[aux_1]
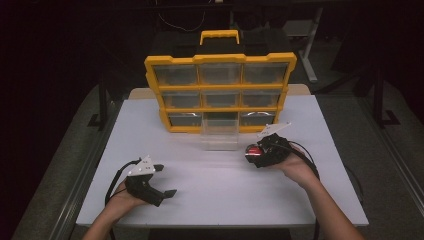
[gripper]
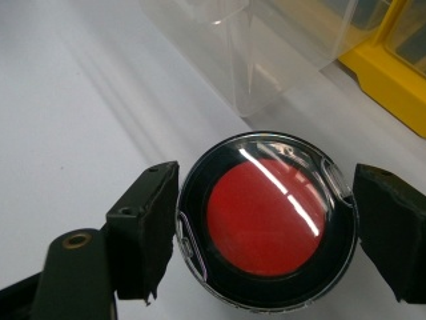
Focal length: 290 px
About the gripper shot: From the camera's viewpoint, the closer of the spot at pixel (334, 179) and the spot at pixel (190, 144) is the spot at pixel (334, 179).
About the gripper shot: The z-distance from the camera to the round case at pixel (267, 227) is 7.9 cm.
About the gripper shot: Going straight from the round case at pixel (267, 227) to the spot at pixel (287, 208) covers 0.8 cm.
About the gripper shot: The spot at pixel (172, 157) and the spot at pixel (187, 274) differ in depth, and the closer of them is the spot at pixel (187, 274).
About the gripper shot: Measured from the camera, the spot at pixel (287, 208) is 8.1 cm away.
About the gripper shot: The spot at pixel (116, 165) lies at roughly 17.7 cm from the camera.
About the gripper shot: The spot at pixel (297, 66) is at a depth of 16.2 cm.
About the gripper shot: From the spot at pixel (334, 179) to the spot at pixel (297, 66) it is 10.0 cm.
